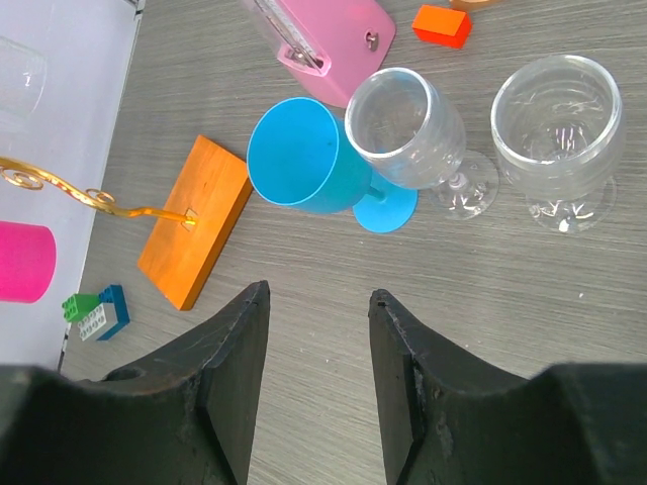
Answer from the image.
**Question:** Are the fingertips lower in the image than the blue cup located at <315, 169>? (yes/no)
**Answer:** Yes.

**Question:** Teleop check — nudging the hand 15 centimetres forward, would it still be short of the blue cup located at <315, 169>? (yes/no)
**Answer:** Yes.

